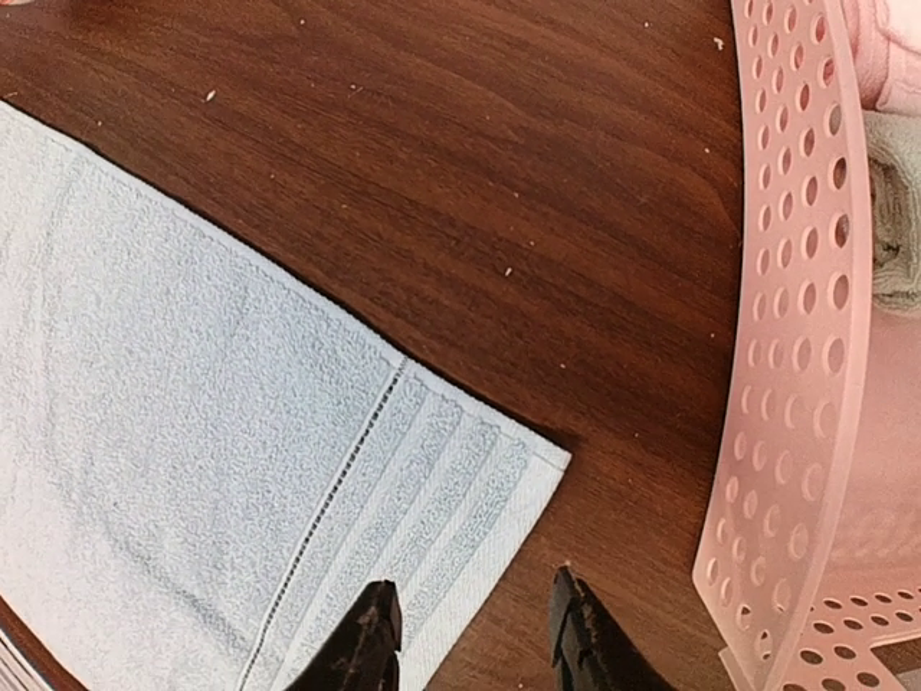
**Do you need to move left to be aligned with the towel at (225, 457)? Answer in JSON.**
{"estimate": true}

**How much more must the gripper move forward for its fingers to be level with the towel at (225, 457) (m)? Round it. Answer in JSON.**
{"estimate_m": 0.08}

